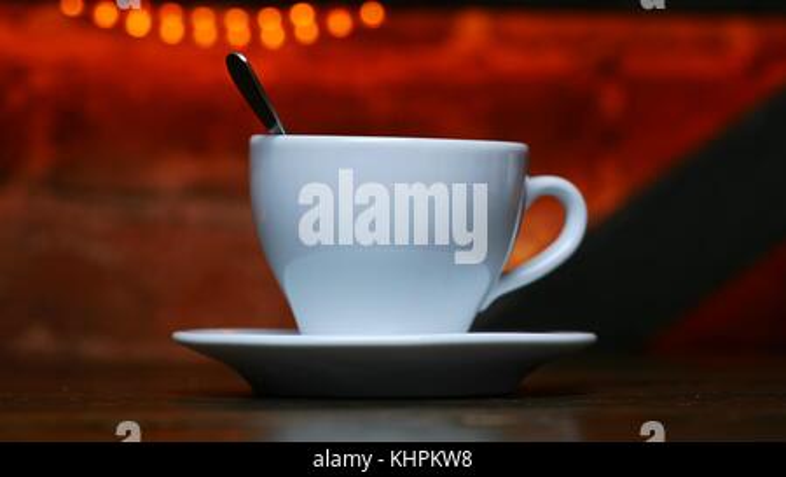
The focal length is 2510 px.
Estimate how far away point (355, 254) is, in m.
0.851
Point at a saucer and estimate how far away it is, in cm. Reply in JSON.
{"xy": [383, 360], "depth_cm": 82.5}
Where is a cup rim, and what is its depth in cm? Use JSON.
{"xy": [386, 138], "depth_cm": 84.9}
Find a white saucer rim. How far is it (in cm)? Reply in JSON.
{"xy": [374, 339], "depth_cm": 81.3}
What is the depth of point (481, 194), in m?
0.862
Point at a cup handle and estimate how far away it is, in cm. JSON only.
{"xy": [556, 247], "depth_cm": 92.1}
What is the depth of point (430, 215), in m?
0.850
